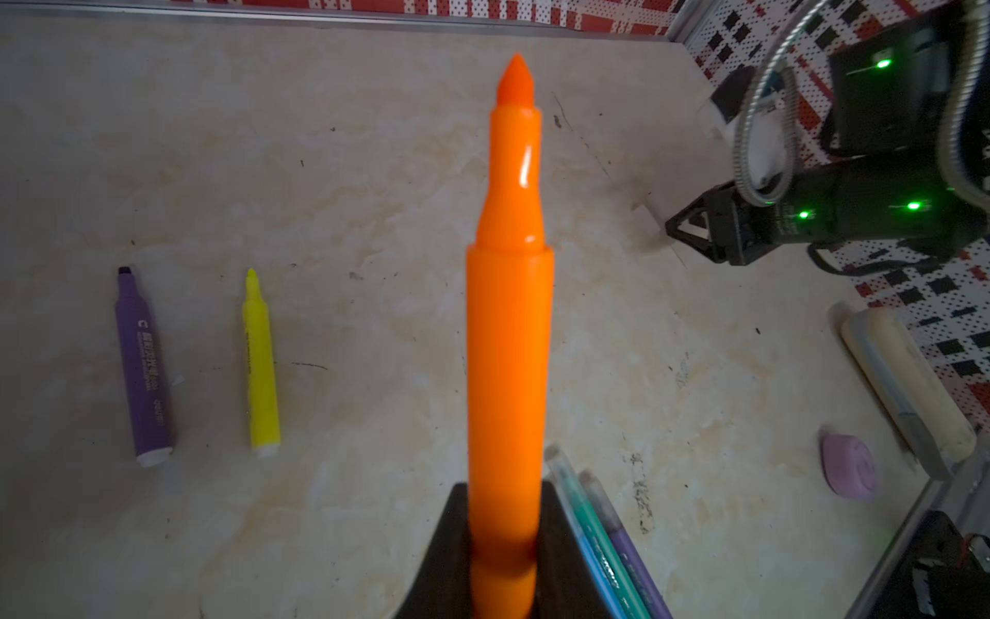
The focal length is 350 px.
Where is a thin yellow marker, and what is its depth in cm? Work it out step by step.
Location: (260, 365)
Endpoints: (251, 269), (266, 449)
Span in pixels = sqrt((266 - 251)^2 + (449 - 269)^2) = 181 px
Actual span: about 11.9 cm
Distance from the camera = focal length * actual span / span in pixels = 350 * 11.9 / 181 = 23.0 cm
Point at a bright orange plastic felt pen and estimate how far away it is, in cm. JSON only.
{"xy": [509, 342], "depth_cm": 6.1}
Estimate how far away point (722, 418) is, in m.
0.348
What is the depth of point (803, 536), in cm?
32.7
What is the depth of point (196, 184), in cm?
26.8
